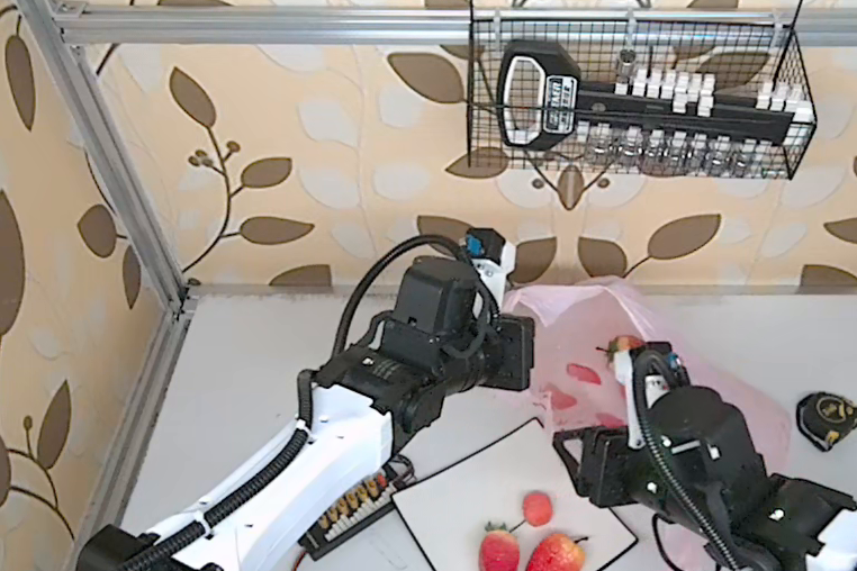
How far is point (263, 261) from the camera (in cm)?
124.1
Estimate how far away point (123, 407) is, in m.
1.165
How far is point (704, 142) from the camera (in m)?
0.887
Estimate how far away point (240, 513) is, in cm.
50.0
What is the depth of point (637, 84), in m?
0.839
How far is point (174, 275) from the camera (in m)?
1.243
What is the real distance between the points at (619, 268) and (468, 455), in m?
0.401
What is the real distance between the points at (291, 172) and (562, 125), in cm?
42.0
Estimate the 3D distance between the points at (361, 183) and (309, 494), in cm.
68.7
